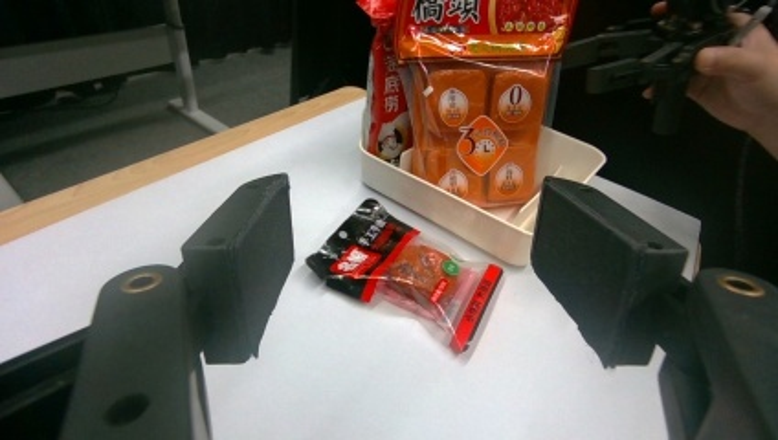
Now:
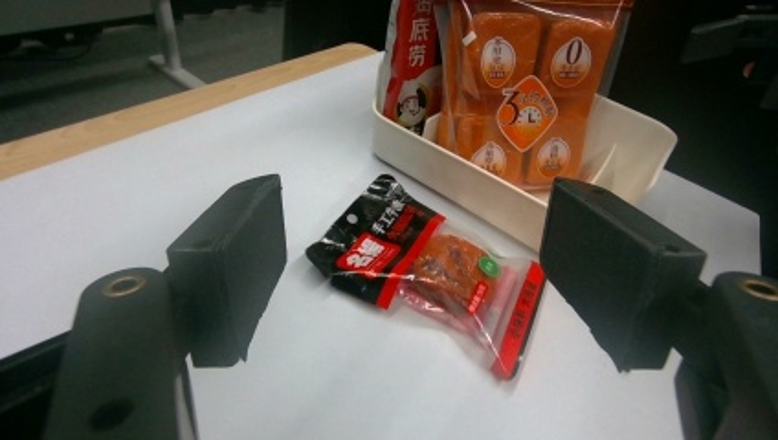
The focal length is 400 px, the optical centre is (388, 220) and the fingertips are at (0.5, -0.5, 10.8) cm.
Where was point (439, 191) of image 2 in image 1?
[415, 210]
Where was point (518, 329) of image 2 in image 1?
[472, 315]
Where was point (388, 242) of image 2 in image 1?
[371, 251]
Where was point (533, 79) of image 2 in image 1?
[484, 118]
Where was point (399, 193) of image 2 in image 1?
[381, 213]
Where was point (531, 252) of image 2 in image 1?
[491, 257]
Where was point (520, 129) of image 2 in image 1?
[477, 157]
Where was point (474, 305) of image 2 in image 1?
[436, 296]
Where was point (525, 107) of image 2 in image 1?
[480, 140]
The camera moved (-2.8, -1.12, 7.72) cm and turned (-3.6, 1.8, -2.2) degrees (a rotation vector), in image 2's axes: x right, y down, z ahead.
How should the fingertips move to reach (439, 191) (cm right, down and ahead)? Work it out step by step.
Match in image 1: (415, 210)
Lens distortion: small
Corrected for the turn = (415, 210) rotated by (3.6, -1.8, 2.2) degrees = (403, 186)
Shift in x = 403 − 439 = -36 px
Pixels from centre = 403 − 388 = 15 px
Depth = (focal length × move right − pixels from centre × move ahead) ÷ shift = (400 × (-2.8) − 15 × 7.72) ÷ (-36) = (-1120 − 115.8) ÷ (-36) = -1235.8 ÷ (-36) = 34.3 cm
Right of the camera = (x − centre x) × depth ÷ focal length = (439 − 388) × 34.3 ÷ 400 = 4.4 cm
Down from the camera = (y − centre y) × depth ÷ focal length = (191 − 220) × 34.3 ÷ 400 = -2.5 cm
Offset = (right, down, depth) − fingertips = (4.4, -2.5, 34.3) − (0.5, -0.5, 10.8) = (3.9, -2.0, 23.5) cm
Between the fingers? no
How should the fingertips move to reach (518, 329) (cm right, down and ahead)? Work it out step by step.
Match in image 1: (472, 315)
Lens distortion: small
Corrected for the turn = (472, 315) rotated by (3.6, -1.8, 2.2) degrees = (455, 291)
Shift in x = 455 − 518 = -63 px
Pixels from centre = 455 − 388 = 67 px
Depth = (focal length × move right − pixels from centre × move ahead) ÷ shift = (400 × (-2.8) − 67 × 7.72) ÷ (-63) = (-1120 − 517.24) ÷ (-63) = -1637.24 ÷ (-63) = 26.0 cm
Right of the camera = (x − centre x) × depth ÷ focal length = (518 − 388) × 26.0 ÷ 400 = 8.4 cm
Down from the camera = (y − centre y) × depth ÷ focal length = (329 − 220) × 26.0 ÷ 400 = 7.1 cm
Offset = (right, down, depth) − fingertips = (8.4, 7.1, 26.0) − (0.5, -0.5, 10.8) = (7.9, 7.6, 15.2) cm
Between the fingers? no
